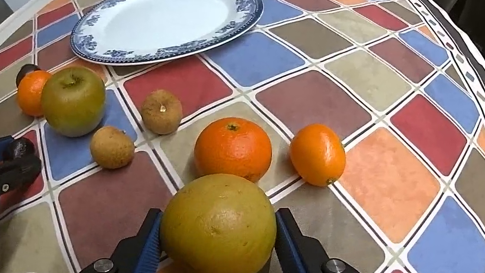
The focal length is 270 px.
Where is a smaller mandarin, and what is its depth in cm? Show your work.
Position in the image: (318, 153)
Opposite edges: (304, 126), (330, 183)
Span in pixels = √((330 − 304)² + (183 − 126)²) = 63 px
Actual span ≈ 3.4 cm
Distance from the camera = focal length × actual span / span in pixels = 270 × 3.4 / 63 = 14.6 cm
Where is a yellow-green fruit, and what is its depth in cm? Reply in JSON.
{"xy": [218, 229], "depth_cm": 9.1}
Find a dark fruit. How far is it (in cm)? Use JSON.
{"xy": [23, 146], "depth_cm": 14.9}
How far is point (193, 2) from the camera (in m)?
0.293
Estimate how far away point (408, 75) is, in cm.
21.1
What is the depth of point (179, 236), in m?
0.095
